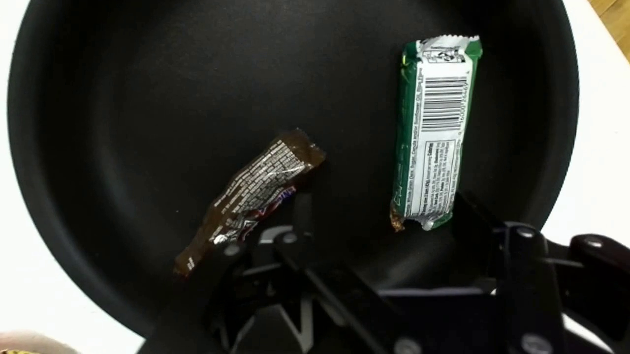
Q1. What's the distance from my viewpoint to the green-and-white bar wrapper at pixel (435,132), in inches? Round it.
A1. 8 in

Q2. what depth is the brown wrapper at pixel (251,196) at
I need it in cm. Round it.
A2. 20 cm

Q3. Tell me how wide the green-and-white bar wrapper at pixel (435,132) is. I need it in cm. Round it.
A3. 4 cm

